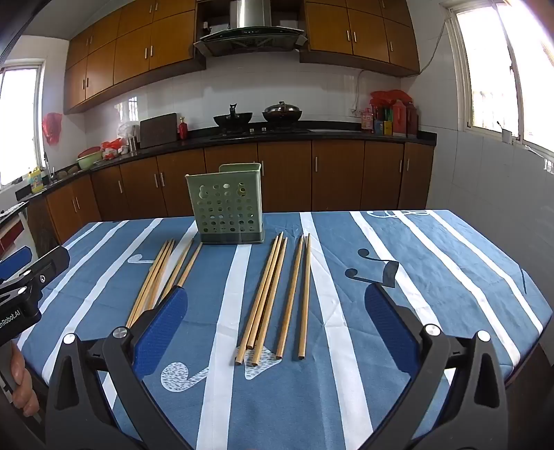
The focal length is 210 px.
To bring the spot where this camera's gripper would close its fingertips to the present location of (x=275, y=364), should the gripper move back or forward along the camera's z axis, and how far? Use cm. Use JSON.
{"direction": "forward", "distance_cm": 6.5}

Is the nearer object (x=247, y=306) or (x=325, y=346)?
(x=325, y=346)

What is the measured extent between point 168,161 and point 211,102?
2.575 feet

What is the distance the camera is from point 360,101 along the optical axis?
5.881 ft

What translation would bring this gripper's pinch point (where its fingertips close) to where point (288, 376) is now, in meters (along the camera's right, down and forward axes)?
(0.011, 0.120, 0.051)

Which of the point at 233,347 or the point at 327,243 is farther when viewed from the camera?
the point at 327,243

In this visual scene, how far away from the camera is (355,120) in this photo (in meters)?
1.881

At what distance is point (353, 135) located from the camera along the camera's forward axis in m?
1.422

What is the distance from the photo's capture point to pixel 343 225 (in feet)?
1.567

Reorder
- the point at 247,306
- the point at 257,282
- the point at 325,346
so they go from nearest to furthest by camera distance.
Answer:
the point at 325,346 → the point at 247,306 → the point at 257,282

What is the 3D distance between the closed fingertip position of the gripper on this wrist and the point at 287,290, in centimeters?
18.1

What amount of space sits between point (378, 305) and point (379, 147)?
1.687m

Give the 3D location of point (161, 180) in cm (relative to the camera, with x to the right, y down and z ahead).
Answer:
(-89.1, -34.5, 145.2)

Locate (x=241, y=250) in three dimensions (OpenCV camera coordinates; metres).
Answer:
(-0.067, 0.048, 0.399)

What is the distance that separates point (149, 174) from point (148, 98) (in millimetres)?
985

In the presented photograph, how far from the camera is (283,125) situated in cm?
160.3

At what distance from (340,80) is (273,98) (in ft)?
2.307

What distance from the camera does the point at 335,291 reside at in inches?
11.42

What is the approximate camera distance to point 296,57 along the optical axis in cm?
158.3

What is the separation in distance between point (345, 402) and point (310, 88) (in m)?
2.185

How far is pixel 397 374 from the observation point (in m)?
0.162

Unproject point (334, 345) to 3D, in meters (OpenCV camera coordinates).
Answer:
(0.066, 0.139, 0.211)

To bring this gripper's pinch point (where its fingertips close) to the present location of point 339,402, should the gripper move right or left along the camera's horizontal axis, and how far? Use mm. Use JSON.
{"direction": "right", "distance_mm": 60}

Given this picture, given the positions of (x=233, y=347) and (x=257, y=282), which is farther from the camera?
(x=257, y=282)

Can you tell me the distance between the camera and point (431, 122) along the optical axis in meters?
1.422

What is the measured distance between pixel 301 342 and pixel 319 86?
214.4 cm

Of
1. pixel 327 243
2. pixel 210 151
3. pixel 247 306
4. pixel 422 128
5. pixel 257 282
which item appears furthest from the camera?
pixel 422 128
